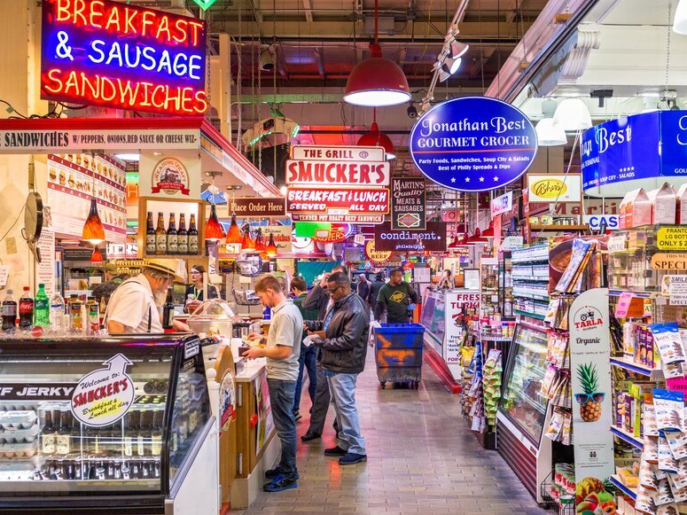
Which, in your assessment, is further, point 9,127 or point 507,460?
point 507,460

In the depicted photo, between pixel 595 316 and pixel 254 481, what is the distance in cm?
328

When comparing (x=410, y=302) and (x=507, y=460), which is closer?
(x=507, y=460)

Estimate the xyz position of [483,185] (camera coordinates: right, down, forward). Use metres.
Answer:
(1.32, -0.67, 6.13)

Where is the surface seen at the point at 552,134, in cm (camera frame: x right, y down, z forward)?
(274, -161, 854)

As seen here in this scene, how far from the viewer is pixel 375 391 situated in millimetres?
11383

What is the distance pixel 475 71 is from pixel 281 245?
6.15m

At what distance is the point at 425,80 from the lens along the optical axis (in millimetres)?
15207

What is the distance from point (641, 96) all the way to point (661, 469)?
7.14 meters

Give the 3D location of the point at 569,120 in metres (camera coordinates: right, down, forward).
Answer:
(2.80, -1.70, 8.09)

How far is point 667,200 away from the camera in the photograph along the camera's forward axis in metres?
4.04

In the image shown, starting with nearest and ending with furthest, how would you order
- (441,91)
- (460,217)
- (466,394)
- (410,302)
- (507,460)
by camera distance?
(507,460) < (466,394) < (410,302) < (441,91) < (460,217)

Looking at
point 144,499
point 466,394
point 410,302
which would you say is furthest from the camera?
point 410,302

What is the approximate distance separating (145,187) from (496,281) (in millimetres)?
4908

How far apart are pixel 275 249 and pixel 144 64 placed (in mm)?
8014

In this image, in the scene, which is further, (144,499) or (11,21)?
(11,21)

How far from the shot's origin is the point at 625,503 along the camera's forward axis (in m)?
4.26

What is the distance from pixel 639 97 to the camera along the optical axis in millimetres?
9827

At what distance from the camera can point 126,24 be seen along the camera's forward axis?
558 cm

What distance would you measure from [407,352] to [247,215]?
374 centimetres

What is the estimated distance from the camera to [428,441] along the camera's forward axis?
778 cm

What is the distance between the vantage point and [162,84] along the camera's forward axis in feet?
18.7

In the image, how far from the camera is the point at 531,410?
6.05 m
